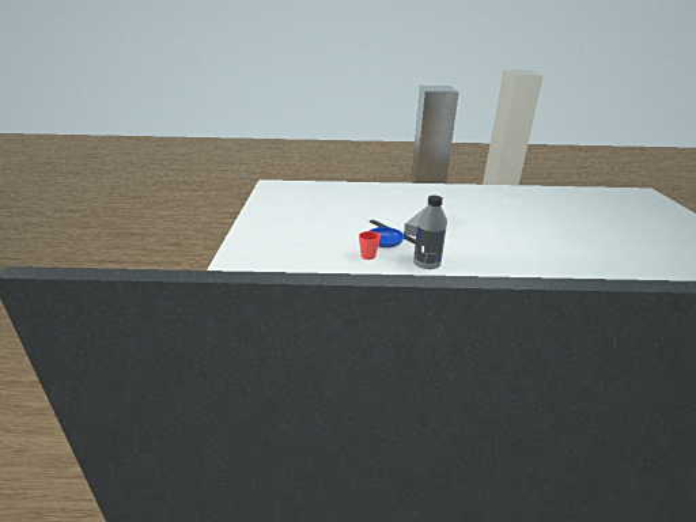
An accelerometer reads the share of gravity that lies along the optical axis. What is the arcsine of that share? About 30 deg.
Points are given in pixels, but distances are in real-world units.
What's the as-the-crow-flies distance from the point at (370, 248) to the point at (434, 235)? About 14.0 cm.
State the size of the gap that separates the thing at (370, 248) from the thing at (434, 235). About 7.7 cm.
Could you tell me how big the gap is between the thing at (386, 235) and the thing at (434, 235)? About 5.2 cm.
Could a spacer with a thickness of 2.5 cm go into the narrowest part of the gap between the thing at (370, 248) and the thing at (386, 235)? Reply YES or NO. NO.
